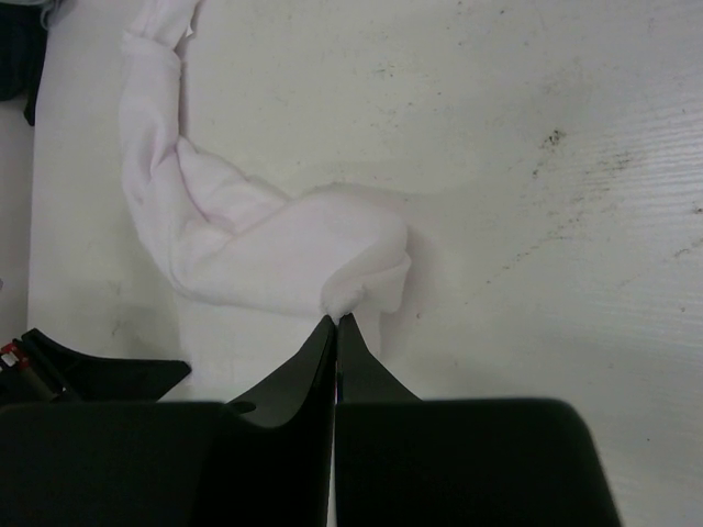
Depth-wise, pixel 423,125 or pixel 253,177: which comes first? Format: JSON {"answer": "pixel 423,125"}
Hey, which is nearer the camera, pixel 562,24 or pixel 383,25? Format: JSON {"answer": "pixel 562,24"}
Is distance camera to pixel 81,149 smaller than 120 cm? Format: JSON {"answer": true}
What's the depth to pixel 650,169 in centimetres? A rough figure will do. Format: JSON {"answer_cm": 18}
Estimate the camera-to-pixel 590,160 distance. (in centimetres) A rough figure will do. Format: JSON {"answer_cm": 20}
